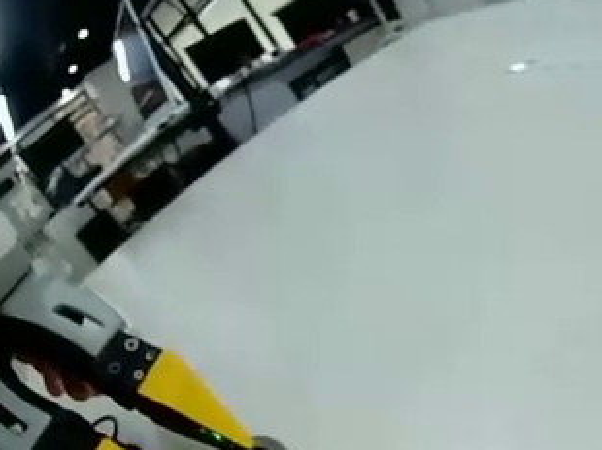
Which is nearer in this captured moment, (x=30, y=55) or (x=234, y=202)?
(x=234, y=202)

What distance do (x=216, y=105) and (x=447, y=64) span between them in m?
0.473

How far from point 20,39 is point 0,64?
0.365 metres

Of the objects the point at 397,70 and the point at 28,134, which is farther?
the point at 28,134

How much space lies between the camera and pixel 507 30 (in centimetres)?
55.9

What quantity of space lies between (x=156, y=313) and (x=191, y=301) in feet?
0.134

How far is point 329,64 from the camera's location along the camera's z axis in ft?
7.202

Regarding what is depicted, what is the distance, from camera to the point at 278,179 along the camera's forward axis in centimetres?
44.4

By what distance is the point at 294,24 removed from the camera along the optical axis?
3.385m

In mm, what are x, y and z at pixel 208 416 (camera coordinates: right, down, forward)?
(-31, 66, 129)

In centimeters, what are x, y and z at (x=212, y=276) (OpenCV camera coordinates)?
(-7.1, 4.1, 32.1)

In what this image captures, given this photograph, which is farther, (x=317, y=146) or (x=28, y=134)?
(x=28, y=134)

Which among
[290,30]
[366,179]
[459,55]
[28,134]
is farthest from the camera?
[28,134]

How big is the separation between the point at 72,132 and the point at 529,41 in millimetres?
3743

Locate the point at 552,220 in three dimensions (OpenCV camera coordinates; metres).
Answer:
(0.128, -0.007, 0.181)

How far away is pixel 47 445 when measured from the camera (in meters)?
0.108

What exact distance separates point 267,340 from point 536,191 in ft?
0.573

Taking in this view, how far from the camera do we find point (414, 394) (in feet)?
0.466

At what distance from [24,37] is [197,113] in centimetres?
393.5

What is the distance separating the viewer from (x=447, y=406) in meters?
0.130

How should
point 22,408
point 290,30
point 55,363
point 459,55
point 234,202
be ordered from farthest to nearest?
point 290,30
point 459,55
point 234,202
point 55,363
point 22,408

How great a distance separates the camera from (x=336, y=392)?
0.531 ft

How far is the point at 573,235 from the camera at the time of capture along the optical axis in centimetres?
16.4
